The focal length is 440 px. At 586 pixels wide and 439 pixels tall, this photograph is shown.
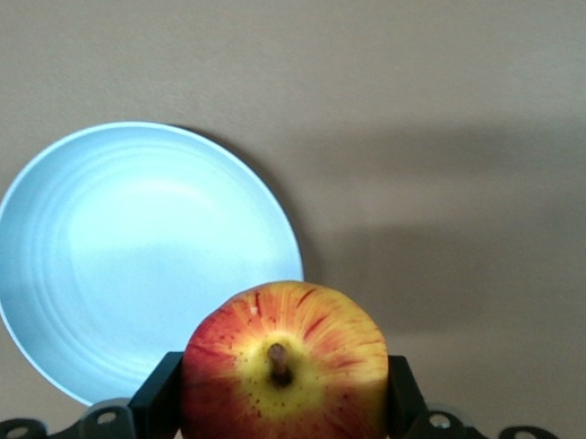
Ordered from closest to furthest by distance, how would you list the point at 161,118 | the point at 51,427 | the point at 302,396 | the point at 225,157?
the point at 302,396, the point at 225,157, the point at 161,118, the point at 51,427

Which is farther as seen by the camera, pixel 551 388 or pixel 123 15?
pixel 551 388

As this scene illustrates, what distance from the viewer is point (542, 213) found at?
0.279 metres

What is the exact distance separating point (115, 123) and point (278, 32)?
0.112 metres

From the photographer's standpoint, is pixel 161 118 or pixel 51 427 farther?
pixel 51 427

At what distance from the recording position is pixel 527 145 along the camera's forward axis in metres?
0.272

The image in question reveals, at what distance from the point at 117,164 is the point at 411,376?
225 millimetres

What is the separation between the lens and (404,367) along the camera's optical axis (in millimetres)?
144

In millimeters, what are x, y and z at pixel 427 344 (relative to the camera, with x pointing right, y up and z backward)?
(94, -88, -302)

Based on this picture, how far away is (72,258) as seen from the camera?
0.992ft

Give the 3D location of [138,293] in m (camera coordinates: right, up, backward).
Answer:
(-0.105, -0.051, -0.304)

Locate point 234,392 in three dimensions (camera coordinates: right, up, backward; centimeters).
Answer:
(-1.6, -4.8, -12.2)

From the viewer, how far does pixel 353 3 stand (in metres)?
0.263

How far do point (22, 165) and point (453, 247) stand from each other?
0.291 metres

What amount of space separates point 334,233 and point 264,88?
0.103 m

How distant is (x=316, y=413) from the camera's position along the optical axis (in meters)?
0.118

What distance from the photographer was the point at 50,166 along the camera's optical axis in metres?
0.276

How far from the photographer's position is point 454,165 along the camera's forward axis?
0.277m

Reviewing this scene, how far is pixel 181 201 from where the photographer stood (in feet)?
0.949

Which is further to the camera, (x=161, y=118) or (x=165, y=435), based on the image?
(x=161, y=118)

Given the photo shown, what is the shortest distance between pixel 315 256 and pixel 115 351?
0.156m

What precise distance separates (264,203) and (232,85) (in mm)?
77

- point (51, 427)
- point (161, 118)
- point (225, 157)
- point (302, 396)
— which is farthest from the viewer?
point (51, 427)
